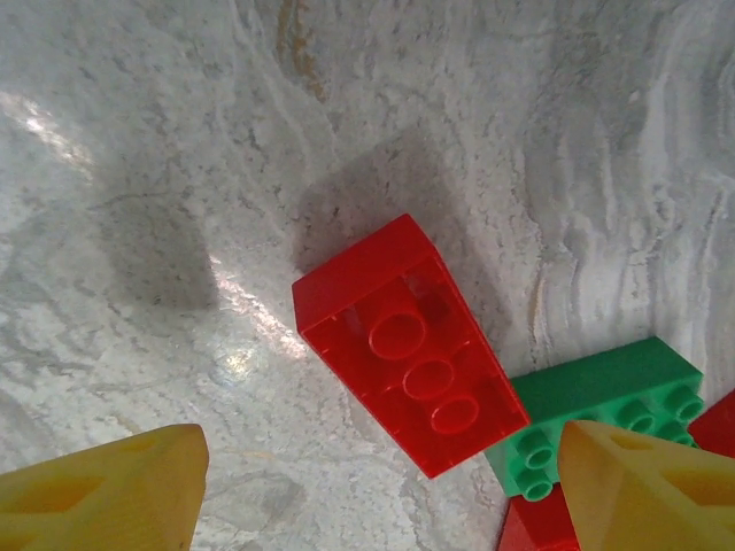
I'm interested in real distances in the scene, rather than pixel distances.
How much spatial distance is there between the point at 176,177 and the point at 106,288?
0.102ft

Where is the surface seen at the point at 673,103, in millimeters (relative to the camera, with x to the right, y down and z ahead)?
(73, -42, 108)

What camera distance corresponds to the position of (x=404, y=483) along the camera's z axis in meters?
0.16

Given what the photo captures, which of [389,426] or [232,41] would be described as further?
[389,426]

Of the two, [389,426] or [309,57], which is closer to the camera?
[309,57]

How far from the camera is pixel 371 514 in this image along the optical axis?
6.41 inches

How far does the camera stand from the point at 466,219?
0.11 meters

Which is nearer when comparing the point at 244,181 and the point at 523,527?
the point at 244,181

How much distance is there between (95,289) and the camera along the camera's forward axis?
0.10 m

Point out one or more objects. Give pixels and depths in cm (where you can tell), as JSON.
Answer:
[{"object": "red oblong lego", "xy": [408, 344], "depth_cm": 9.9}, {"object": "green lego", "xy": [609, 413]}]

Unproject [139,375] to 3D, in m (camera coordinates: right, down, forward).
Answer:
(-0.059, 0.025, 0.113)

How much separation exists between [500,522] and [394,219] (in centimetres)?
14.9

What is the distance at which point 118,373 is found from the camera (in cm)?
11.1

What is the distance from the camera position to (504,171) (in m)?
0.11

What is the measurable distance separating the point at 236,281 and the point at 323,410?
0.05m

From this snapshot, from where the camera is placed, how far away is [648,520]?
0.06 m

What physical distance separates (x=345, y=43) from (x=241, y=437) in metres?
0.11

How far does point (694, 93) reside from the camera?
0.352ft
